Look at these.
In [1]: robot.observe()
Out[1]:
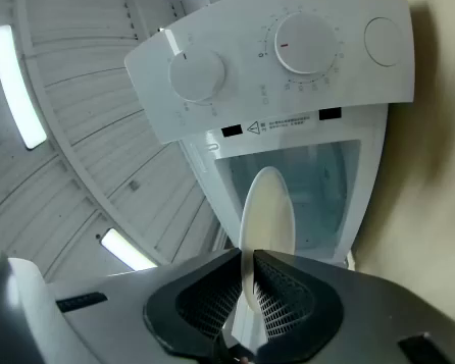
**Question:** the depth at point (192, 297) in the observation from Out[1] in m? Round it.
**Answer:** approximately 0.06 m

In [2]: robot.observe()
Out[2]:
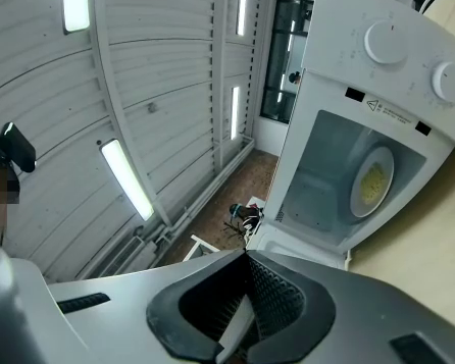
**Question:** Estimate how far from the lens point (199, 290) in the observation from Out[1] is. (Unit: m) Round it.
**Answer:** approximately 0.07 m

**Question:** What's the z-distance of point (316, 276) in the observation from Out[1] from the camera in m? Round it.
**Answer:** approximately 0.06 m

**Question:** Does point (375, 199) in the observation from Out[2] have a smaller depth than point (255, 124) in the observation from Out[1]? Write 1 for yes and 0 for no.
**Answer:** 0

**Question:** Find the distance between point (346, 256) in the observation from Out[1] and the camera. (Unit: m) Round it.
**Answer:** approximately 0.24 m

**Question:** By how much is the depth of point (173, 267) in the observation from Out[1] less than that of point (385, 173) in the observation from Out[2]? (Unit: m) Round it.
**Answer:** 0.13 m

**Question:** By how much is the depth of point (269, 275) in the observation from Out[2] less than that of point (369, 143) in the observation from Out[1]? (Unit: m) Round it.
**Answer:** 0.04 m

